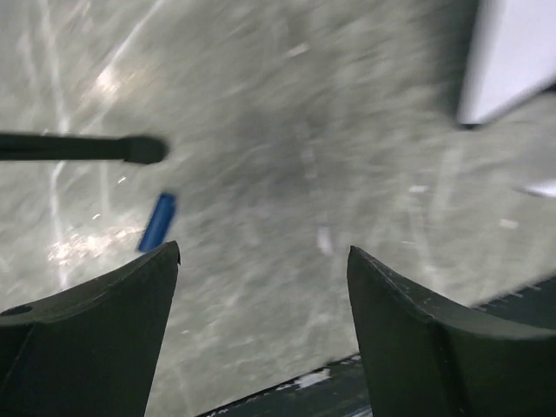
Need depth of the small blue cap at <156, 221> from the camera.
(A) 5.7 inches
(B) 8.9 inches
B
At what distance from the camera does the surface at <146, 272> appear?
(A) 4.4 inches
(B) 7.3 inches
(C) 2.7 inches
A
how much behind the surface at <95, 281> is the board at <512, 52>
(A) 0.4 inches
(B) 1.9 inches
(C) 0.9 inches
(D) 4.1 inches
D
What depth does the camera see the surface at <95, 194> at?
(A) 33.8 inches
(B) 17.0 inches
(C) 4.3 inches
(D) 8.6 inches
D
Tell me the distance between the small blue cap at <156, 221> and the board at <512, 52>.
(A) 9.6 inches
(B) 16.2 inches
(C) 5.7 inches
A
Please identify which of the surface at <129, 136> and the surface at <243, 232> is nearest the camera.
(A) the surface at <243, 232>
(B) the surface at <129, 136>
B
